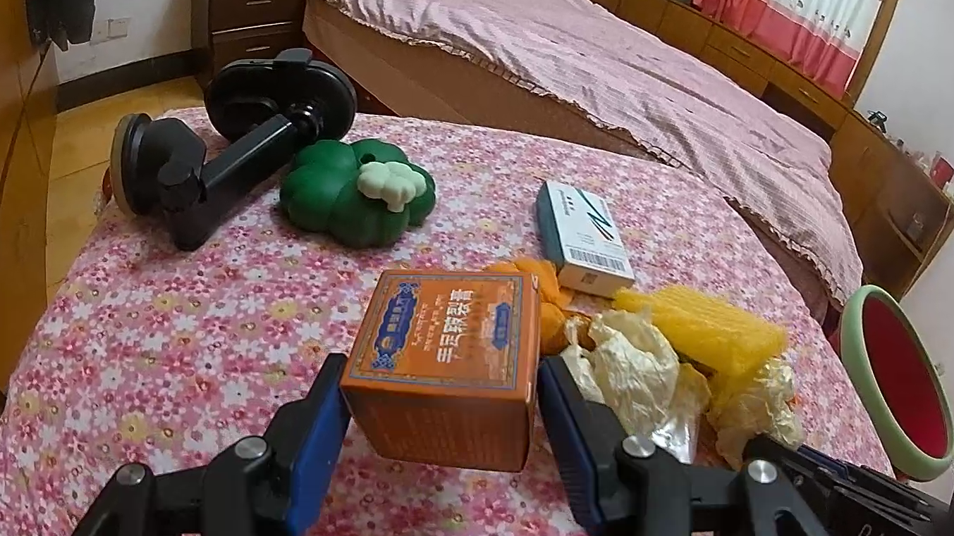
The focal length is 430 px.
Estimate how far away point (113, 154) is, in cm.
17.9
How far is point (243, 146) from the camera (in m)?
0.220
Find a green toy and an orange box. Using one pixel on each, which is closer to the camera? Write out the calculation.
Green toy: at (321, 192), depth ≈ 23.1 cm
Orange box: at (438, 383), depth ≈ 9.9 cm
Comparison: 9.9 < 23.1
Answer: orange box
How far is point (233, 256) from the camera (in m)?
0.211
